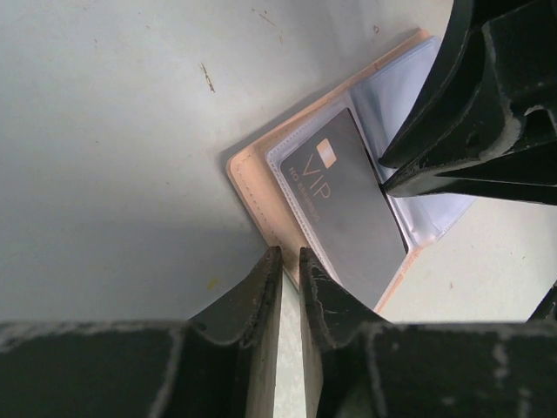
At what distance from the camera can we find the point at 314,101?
0.547ft

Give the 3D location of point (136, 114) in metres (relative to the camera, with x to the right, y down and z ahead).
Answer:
(-0.046, -0.030, 0.122)

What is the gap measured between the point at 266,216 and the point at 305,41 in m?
0.08

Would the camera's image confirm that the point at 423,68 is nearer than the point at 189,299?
No

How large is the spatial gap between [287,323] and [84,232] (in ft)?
0.28

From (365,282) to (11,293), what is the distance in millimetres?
133

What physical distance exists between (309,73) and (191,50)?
0.181 ft

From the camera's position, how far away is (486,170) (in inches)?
5.61

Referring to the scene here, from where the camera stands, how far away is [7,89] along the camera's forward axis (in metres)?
0.10

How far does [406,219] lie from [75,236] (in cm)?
15.1

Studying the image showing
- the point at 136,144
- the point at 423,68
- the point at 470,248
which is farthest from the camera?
the point at 470,248

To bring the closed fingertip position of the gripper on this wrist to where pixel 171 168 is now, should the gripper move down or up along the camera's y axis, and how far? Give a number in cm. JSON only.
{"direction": "up", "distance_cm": 3.2}

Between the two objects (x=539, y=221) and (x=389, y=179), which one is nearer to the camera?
(x=389, y=179)

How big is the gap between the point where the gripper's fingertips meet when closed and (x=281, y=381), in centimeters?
5.5

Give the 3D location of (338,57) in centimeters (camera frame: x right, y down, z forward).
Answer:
(2.8, -7.2, 17.6)

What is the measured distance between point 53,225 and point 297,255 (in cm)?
8.5

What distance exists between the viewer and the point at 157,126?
126 mm

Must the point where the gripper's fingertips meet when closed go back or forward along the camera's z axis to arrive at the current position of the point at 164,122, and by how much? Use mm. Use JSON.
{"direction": "back", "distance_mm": 22}

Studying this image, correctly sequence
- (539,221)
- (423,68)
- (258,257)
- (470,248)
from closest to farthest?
(258,257) → (423,68) → (470,248) → (539,221)

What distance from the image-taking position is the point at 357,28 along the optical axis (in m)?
0.18

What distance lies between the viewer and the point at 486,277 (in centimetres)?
26.6

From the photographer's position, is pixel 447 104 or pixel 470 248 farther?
pixel 470 248

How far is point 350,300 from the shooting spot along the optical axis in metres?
0.09

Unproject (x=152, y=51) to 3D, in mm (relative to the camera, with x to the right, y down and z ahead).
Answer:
(-41, -52, 125)

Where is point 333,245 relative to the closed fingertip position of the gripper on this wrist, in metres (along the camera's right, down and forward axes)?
(0.020, -0.003, 0.011)

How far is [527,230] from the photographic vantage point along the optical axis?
0.31m

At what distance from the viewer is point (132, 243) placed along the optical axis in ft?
0.40
